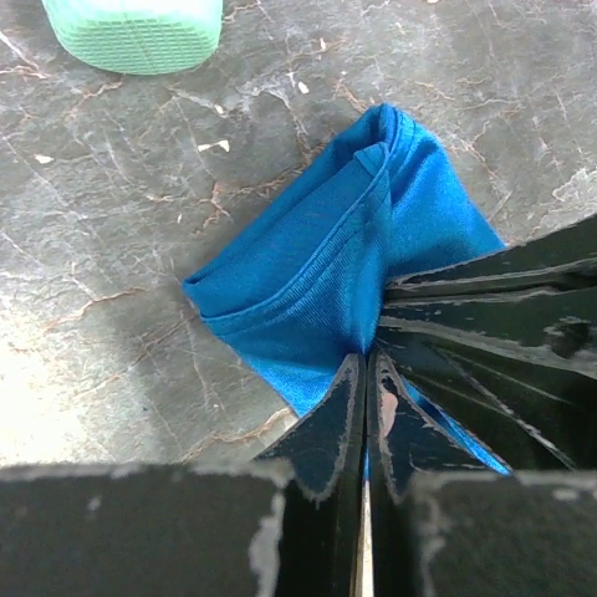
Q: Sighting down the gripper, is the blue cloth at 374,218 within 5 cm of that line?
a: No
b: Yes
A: b
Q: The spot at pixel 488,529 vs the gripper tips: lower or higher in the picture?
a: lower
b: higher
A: a
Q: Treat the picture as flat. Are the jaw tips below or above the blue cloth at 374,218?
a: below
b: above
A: a
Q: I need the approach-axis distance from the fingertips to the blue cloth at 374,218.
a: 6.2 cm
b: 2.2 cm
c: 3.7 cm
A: c
